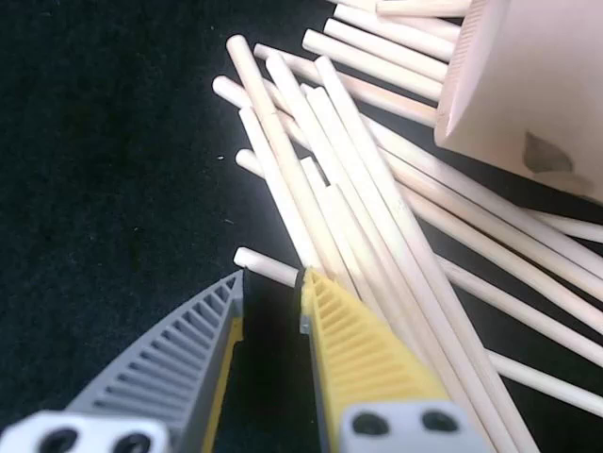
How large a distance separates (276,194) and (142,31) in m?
0.081

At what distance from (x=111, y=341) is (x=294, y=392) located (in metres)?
0.068

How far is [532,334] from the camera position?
0.147m

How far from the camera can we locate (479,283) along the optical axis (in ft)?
0.456

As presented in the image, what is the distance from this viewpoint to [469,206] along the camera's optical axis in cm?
14.6

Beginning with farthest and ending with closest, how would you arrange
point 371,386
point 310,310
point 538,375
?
1. point 538,375
2. point 310,310
3. point 371,386

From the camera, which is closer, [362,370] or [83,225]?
[362,370]

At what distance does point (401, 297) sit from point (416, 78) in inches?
3.08

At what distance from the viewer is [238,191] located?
15.7cm

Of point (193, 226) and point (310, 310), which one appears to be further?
point (193, 226)

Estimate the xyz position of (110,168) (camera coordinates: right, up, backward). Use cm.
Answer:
(-6.6, 1.9, -15.8)

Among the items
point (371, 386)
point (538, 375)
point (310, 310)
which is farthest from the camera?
point (538, 375)

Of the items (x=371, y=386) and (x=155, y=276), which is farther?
(x=155, y=276)

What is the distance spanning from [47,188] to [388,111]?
0.129 metres

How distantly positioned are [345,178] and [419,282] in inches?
1.67

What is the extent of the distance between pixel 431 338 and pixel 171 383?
79 millimetres

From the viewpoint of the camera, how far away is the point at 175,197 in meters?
0.157

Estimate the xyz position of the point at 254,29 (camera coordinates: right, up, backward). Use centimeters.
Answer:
(-1.3, 7.2, -16.1)

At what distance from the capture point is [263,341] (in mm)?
150

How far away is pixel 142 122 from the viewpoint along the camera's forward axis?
0.159 meters

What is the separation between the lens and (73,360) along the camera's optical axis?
15.4 centimetres

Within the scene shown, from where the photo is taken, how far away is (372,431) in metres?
0.078

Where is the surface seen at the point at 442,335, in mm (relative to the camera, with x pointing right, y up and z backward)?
(46, -34, -130)
